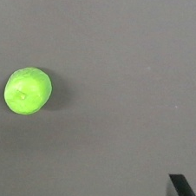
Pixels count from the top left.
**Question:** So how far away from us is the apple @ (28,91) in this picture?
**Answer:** 52.6cm

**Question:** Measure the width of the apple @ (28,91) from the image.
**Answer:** 7.1cm

